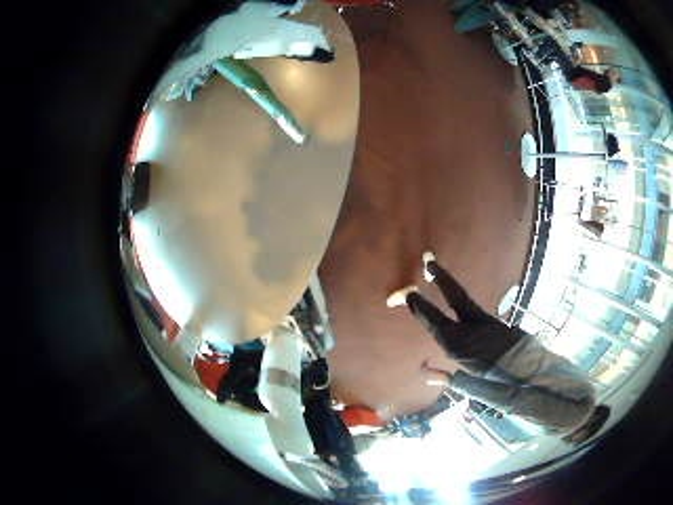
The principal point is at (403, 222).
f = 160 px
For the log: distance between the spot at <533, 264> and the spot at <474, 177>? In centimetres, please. about 206 centimeters
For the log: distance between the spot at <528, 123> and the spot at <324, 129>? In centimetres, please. about 269 centimeters
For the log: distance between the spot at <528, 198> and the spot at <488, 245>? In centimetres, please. about 104 centimeters
